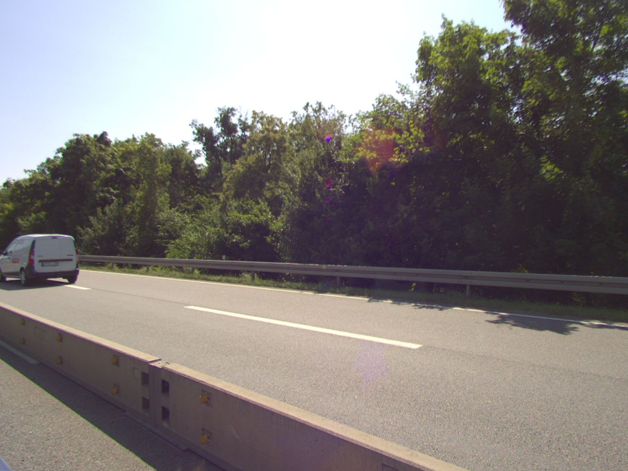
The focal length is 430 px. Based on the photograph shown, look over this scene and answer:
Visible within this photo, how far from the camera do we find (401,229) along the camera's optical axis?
43.2 feet

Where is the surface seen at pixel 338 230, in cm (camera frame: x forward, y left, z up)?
(1493, -87, 16)

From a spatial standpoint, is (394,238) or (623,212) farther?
(394,238)

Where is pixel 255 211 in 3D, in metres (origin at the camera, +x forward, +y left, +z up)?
(20.36, 2.74, 1.08)

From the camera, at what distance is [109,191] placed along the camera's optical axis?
38.9m

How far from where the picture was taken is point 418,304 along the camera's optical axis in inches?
391

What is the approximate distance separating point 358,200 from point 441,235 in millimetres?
3813

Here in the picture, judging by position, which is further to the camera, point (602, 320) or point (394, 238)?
point (394, 238)

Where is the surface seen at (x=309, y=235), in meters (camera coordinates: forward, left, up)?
(16.15, 0.15, 0.01)

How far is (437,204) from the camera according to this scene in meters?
12.3

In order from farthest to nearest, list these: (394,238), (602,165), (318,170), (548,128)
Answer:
(318,170), (394,238), (548,128), (602,165)

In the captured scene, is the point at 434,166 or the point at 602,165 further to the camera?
the point at 434,166

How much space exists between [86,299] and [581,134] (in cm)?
1347

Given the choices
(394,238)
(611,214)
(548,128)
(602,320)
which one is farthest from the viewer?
(394,238)

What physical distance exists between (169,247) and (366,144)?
51.8 ft

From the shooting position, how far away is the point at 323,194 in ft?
49.7

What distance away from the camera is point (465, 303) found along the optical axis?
31.8ft

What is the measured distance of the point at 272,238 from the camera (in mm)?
19152

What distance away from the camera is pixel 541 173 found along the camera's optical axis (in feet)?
32.8

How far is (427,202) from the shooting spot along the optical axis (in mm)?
13639

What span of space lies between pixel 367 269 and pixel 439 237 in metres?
2.52

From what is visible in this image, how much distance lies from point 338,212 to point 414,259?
10.3ft

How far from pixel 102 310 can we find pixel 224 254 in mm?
11358
